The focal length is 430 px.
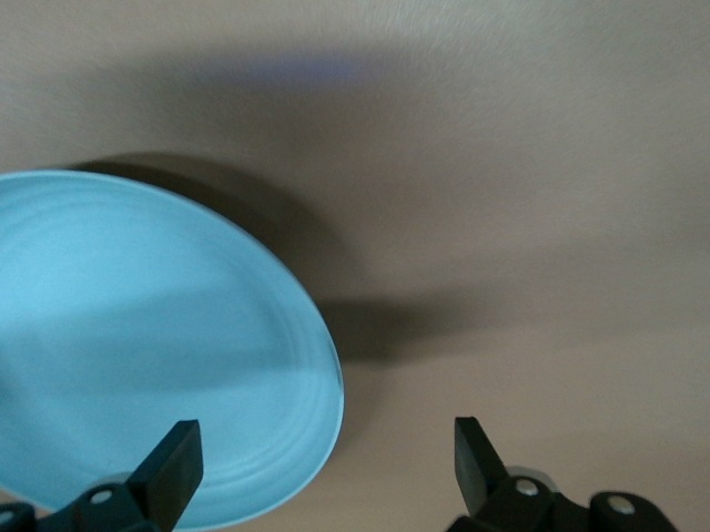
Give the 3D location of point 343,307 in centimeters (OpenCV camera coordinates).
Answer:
(-0.7, 1.9, 20.0)

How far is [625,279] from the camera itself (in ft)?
0.63

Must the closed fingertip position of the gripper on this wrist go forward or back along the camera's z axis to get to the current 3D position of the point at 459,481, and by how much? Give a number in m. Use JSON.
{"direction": "back", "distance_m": 0.022}

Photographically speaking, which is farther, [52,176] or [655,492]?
[655,492]

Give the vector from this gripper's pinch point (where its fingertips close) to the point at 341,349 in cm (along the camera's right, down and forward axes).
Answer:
(0.3, -2.0, 4.7)

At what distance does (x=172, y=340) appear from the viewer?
0.21 metres

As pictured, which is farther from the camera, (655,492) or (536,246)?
(655,492)

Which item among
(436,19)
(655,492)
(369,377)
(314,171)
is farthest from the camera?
(655,492)

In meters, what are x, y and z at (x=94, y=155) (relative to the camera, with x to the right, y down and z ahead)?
(-0.106, -0.045, 0.171)

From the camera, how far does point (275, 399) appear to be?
8.63 inches

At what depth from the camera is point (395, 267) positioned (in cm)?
19.1

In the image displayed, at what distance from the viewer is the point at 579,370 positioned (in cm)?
21.3

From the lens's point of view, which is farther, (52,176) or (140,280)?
(140,280)

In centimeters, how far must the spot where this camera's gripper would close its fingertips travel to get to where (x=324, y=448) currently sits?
5.0

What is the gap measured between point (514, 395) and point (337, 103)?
16.6 cm

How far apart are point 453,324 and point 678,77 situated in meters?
0.13

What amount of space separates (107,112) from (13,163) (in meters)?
0.05

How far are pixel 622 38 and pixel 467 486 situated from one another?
161mm

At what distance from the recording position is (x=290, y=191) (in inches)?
6.97

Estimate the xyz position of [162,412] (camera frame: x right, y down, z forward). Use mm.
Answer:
(-103, 77, 226)

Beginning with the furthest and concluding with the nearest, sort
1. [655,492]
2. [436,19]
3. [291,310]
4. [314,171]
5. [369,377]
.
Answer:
[655,492] → [369,377] → [291,310] → [314,171] → [436,19]

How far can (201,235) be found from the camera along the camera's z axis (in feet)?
0.60

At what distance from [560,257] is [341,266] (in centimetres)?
9.6

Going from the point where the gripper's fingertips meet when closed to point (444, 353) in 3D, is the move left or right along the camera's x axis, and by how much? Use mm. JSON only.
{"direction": "right", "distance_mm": 53}

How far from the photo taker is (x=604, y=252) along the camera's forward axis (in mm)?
185

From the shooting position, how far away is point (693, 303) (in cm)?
19.5

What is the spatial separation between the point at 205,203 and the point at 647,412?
244mm
